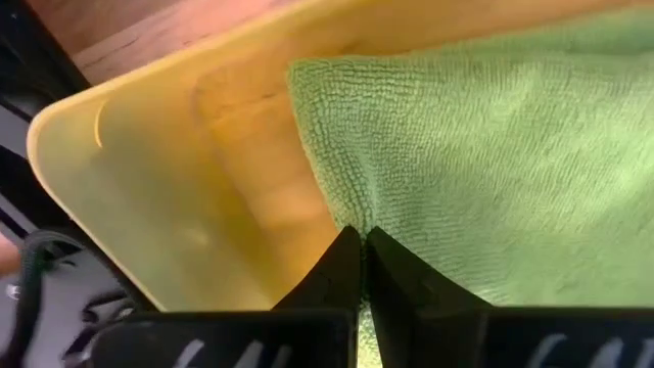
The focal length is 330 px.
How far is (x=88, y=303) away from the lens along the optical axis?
17.4 cm

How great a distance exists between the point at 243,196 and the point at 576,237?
0.507 feet

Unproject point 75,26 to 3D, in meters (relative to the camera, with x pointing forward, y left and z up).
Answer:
(0.126, 0.099, 0.061)

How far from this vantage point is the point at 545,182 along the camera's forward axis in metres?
0.136

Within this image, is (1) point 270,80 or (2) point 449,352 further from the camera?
(1) point 270,80

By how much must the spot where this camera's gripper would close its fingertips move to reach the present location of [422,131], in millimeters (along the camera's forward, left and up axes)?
(11, -22, 38)

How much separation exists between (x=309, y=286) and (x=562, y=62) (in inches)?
4.73

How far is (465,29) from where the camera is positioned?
120 millimetres

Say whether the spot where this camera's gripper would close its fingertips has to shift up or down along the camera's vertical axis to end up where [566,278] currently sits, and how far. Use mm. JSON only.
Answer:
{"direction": "down", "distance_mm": 26}

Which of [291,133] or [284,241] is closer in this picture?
[291,133]

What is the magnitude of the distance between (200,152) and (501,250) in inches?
5.47

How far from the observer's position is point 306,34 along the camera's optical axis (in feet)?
0.402

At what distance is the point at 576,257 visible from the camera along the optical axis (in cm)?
15.2

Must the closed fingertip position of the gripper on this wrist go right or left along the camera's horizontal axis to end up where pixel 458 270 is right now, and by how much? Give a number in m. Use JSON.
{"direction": "right", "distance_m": 0.043}

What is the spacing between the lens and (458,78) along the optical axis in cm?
11.6

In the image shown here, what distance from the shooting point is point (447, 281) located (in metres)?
0.069

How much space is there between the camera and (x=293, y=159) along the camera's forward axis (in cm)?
14.8

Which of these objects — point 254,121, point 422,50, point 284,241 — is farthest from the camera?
point 284,241

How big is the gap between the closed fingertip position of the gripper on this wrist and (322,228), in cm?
5.9

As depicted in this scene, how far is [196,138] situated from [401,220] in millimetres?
92

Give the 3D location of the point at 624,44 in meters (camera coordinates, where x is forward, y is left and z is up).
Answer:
(0.121, -0.107, 0.052)

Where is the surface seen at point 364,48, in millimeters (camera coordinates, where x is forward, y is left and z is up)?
(124, -12, 51)

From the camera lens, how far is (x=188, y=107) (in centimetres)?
13.6

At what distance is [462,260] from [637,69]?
96 millimetres

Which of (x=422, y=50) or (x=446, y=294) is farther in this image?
(x=422, y=50)

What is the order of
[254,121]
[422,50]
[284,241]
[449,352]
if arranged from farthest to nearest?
[284,241] → [254,121] → [422,50] → [449,352]

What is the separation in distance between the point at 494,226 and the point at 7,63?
203mm
